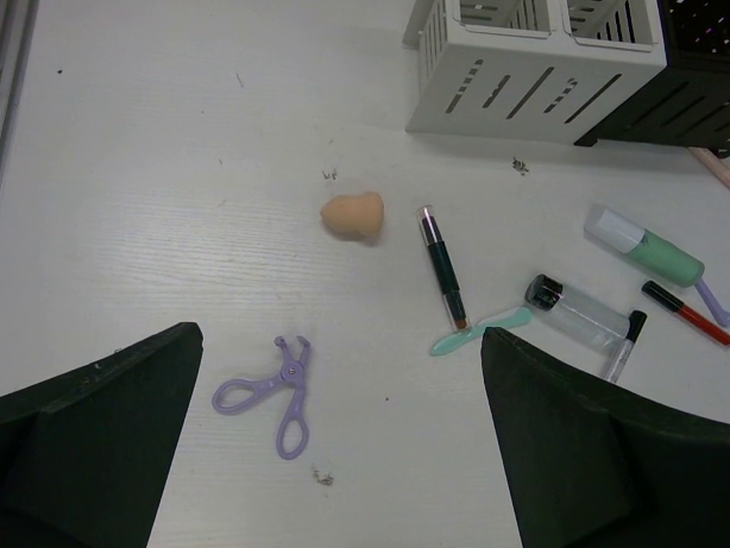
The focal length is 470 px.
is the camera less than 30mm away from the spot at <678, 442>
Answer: No
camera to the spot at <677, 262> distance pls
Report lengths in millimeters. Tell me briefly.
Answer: The z-distance from the camera to the spot at <677, 262> is 454mm.
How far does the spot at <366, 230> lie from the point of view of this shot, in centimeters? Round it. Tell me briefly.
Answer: From the lens, the spot at <366, 230> is about 41cm away.
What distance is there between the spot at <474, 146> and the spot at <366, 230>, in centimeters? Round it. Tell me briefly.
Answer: The vector from the spot at <474, 146> to the spot at <366, 230> has a length of 16cm.
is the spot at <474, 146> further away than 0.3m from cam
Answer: Yes
